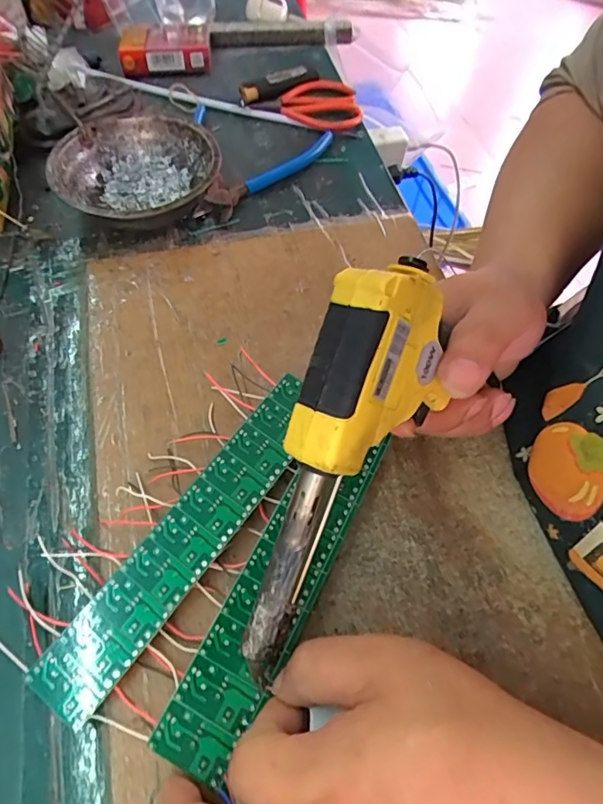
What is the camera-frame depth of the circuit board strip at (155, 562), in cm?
26.5
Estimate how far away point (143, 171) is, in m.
0.381
